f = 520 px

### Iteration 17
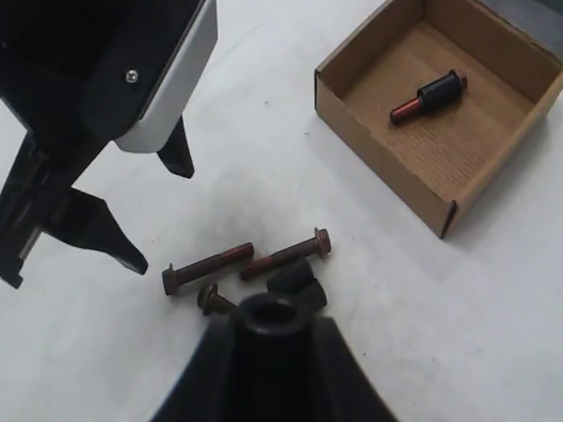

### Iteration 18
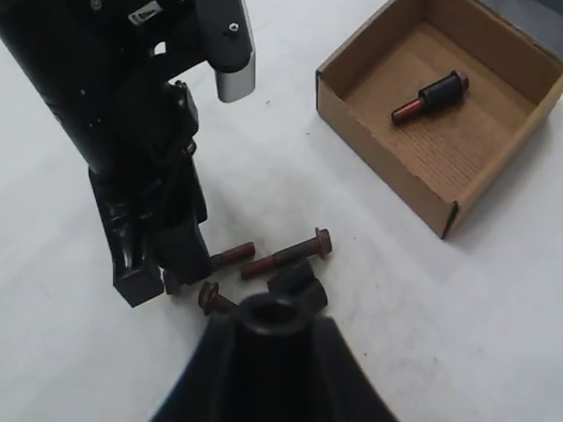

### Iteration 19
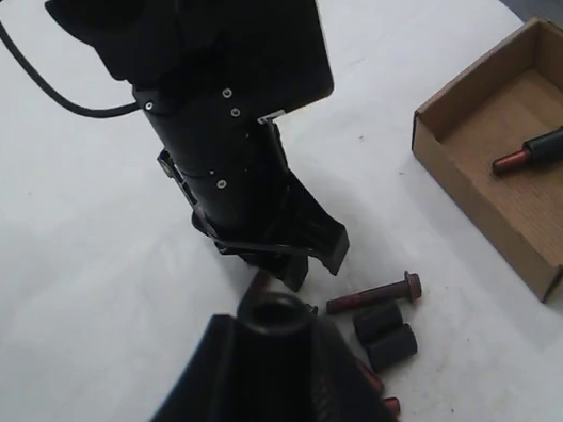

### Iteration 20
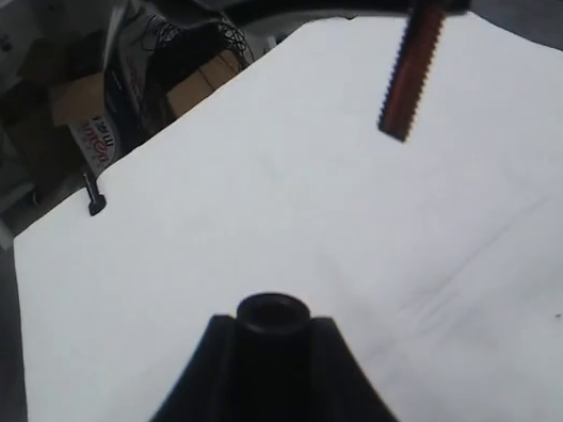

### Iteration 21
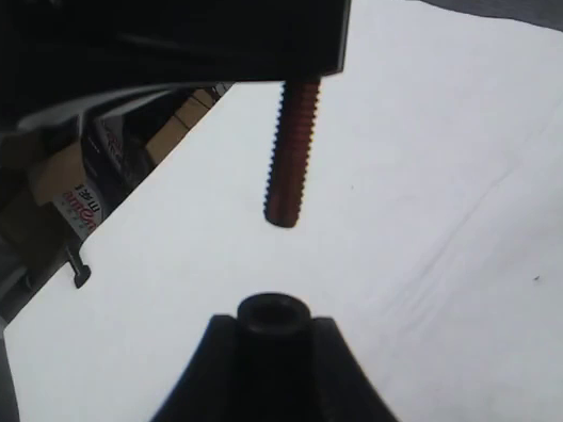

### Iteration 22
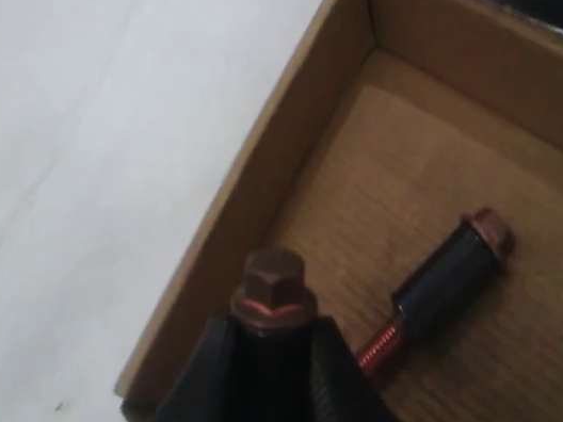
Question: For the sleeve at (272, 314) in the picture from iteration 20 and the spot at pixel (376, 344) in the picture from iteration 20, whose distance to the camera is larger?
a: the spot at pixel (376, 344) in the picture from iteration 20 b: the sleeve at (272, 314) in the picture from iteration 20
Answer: a

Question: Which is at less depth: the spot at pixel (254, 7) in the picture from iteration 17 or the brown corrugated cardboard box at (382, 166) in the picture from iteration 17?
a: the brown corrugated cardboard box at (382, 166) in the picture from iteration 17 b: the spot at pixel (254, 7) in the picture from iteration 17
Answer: a

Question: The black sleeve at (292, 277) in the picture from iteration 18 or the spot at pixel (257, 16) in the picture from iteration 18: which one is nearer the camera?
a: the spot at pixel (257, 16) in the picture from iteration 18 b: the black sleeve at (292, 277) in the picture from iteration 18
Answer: b

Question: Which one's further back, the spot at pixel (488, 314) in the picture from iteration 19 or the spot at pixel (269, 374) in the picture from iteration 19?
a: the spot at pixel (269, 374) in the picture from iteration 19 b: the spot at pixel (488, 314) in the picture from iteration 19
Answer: b

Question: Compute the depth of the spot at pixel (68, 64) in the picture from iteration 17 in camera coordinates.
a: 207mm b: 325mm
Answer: a

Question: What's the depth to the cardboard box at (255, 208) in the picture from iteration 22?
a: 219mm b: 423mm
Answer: a

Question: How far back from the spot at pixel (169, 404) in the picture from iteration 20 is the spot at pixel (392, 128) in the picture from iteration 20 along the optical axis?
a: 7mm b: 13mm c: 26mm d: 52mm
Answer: c

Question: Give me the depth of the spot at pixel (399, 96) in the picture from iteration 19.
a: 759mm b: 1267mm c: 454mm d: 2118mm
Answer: c

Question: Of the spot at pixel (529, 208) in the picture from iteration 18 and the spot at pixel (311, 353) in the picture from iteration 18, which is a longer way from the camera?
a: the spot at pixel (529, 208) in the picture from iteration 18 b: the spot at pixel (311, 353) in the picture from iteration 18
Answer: a

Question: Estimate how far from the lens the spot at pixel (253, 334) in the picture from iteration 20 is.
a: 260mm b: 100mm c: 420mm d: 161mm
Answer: b

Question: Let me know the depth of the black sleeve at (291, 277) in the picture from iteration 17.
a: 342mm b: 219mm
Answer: a

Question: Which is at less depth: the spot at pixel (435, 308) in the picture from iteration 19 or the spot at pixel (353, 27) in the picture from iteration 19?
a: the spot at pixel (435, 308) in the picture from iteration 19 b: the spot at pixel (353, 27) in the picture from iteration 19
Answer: a

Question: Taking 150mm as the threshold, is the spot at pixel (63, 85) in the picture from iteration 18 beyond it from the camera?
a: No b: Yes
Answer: b

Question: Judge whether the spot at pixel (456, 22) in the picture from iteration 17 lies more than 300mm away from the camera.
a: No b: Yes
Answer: b

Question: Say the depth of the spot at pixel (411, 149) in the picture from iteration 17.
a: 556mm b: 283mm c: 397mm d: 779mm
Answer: c

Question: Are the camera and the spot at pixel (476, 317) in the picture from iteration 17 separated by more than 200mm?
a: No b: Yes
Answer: b

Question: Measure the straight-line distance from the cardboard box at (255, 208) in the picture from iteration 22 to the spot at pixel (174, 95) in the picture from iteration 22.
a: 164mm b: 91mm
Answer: b

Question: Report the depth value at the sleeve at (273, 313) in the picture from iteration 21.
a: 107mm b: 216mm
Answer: a

